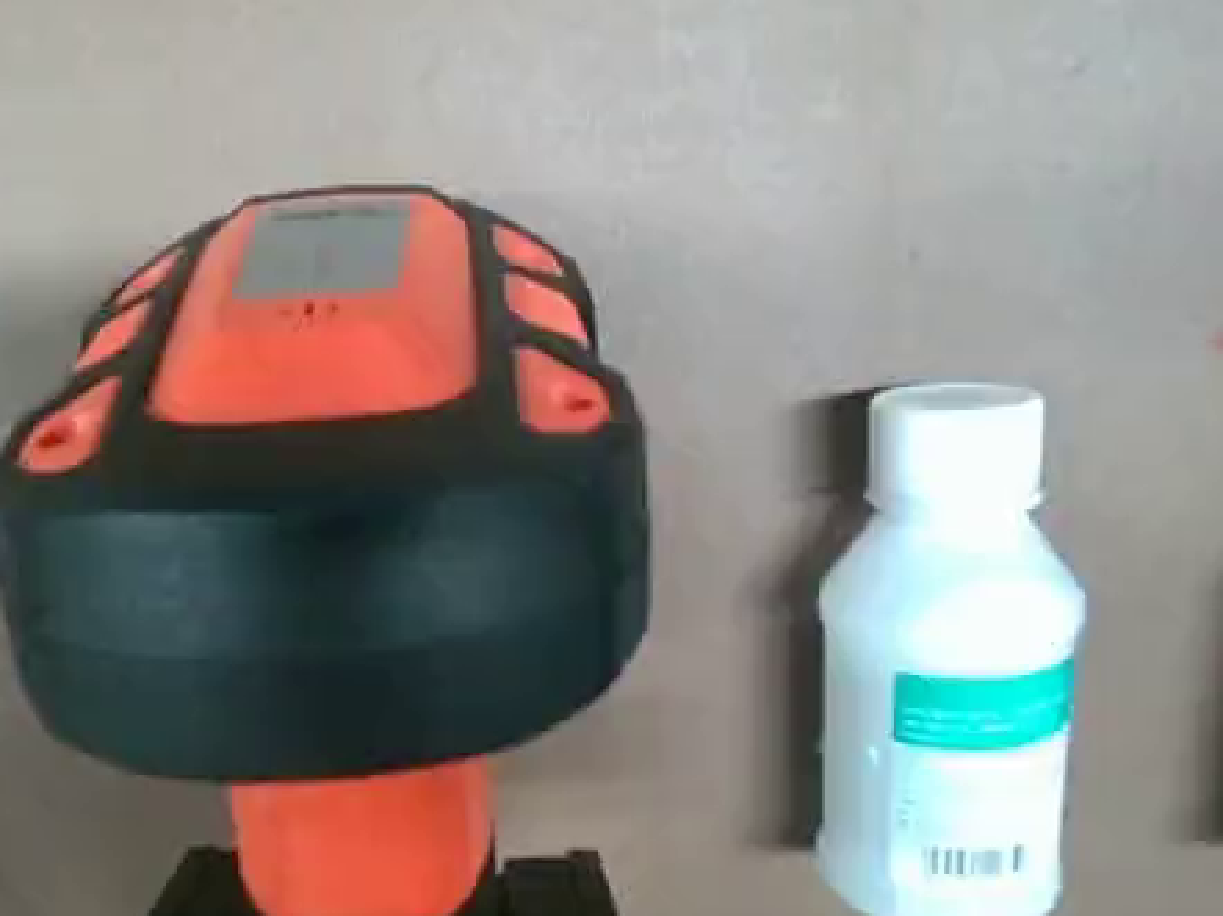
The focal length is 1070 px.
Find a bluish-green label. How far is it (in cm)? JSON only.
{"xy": [942, 712], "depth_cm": 18.8}
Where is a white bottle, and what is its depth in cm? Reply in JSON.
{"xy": [955, 610], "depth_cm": 18.5}
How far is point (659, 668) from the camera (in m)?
0.229
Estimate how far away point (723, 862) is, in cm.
24.4
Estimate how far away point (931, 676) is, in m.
0.187
